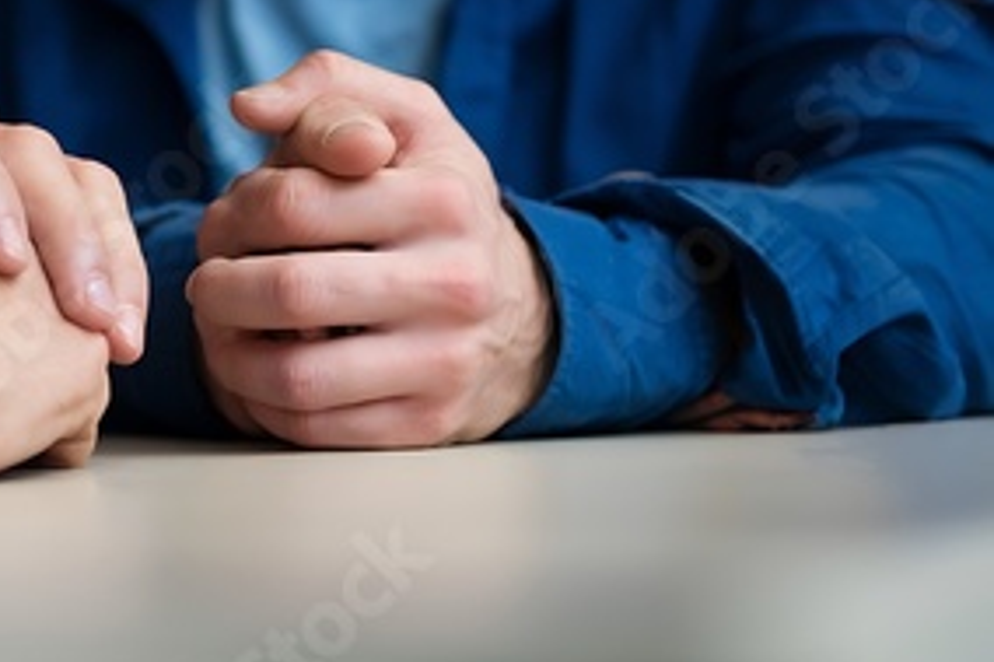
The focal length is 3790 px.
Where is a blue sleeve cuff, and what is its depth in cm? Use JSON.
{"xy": [621, 323], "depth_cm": 132.3}
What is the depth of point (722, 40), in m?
1.675
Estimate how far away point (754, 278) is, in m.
1.345
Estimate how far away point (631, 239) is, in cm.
135.3
